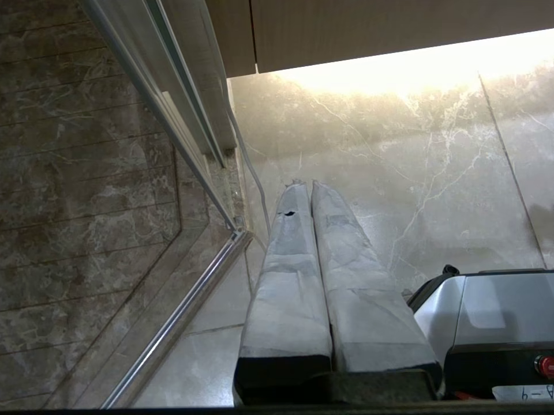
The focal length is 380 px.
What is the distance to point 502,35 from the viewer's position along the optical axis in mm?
625

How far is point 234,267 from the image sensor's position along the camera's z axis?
75.6 centimetres

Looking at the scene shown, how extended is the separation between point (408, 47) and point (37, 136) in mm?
781

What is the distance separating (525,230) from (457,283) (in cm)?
38.3

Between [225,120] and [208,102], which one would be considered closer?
[208,102]

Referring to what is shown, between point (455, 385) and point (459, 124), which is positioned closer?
point (455, 385)

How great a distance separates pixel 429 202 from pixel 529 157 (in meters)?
0.250

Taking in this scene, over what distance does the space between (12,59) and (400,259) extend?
99.2cm

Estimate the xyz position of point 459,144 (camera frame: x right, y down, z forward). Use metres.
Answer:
(0.397, -0.137, 0.823)

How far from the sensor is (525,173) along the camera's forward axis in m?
0.803

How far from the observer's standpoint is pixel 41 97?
2.816 feet

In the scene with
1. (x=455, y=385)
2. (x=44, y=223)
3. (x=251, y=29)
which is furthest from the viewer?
(x=44, y=223)

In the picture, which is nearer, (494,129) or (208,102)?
(208,102)

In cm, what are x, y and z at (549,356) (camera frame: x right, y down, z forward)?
(34.9, 19.1, 47.7)

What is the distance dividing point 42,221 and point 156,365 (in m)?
0.379

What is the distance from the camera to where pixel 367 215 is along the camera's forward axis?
779 millimetres

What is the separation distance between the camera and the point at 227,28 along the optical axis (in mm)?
525

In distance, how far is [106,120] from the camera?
0.840 metres

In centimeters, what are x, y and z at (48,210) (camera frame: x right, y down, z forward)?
(-47.5, 0.6, 77.6)

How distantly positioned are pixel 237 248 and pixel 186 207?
0.473ft

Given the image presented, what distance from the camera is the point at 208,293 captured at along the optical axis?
28.70 inches

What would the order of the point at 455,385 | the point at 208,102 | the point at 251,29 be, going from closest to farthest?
the point at 455,385
the point at 251,29
the point at 208,102

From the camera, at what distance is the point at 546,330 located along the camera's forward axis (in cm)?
48.6
